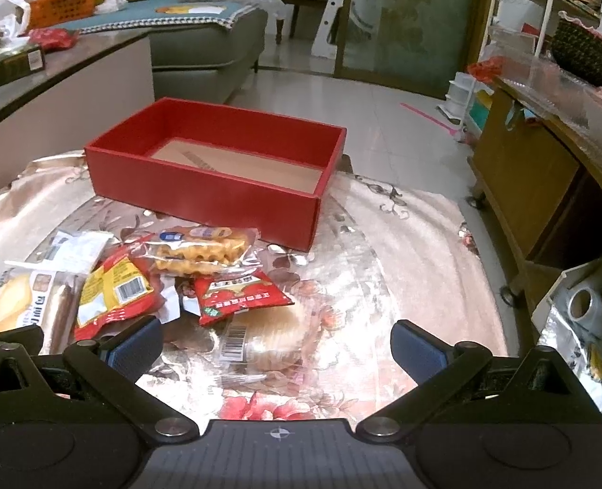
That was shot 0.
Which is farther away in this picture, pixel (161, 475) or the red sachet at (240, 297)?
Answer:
The red sachet at (240, 297).
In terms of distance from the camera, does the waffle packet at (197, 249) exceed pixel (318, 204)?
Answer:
No.
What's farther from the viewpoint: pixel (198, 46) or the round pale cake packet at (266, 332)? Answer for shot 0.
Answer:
Pixel (198, 46).
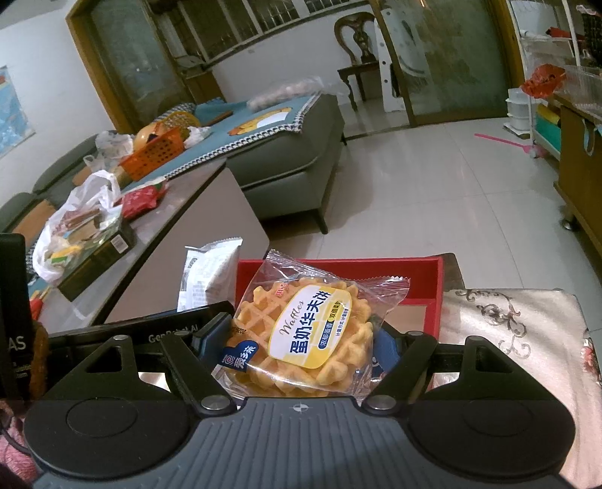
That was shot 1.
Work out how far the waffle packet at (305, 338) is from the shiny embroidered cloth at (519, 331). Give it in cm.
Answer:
26.7 cm.
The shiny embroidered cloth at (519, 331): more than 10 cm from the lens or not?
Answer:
Yes.
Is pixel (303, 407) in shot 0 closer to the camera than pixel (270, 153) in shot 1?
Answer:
Yes.
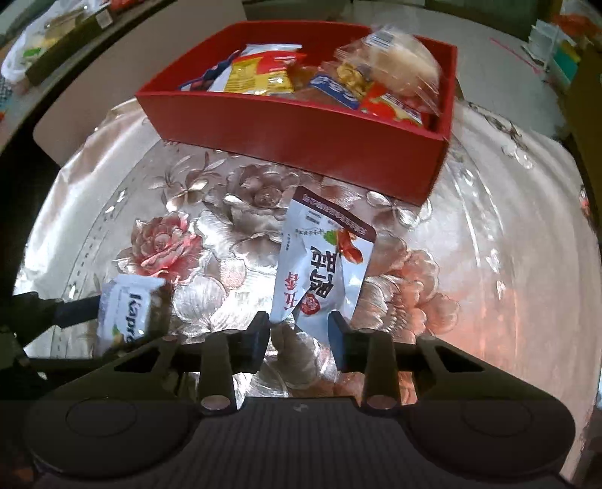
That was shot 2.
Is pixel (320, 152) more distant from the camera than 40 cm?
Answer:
No.
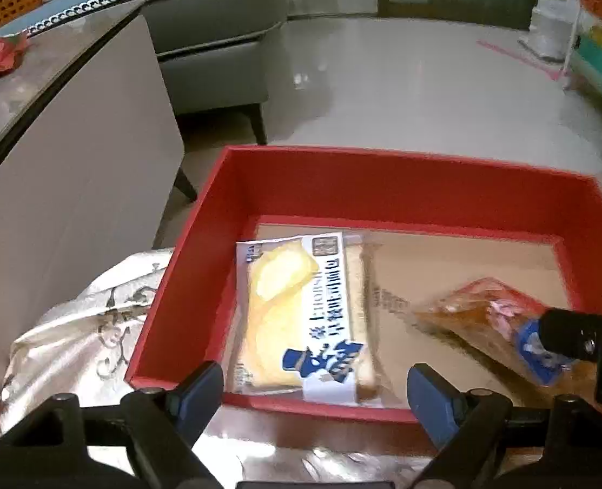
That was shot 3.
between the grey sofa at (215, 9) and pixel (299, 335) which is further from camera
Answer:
The grey sofa at (215, 9).
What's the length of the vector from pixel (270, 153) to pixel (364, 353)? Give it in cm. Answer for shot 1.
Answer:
72.7 cm.
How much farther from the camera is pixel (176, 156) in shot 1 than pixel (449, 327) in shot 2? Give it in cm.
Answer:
85.2 cm.
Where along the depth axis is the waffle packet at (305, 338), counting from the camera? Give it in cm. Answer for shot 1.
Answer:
11.5 cm.
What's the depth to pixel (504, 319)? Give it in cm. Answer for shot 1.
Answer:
24.9 cm.
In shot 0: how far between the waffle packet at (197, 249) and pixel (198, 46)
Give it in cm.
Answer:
77.6 cm.
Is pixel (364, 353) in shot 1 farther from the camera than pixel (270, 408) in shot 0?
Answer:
No.
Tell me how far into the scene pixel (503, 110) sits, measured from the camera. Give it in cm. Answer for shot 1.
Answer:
118.6 cm.
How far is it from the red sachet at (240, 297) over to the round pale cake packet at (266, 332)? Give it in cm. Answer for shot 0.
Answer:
3.2 cm.
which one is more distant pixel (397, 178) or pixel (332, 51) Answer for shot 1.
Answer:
Pixel (332, 51).
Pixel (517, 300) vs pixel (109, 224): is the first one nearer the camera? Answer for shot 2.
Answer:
Yes.
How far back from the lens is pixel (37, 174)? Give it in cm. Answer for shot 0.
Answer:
37.8 cm.
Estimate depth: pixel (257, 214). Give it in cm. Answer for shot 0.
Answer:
34.1 cm.
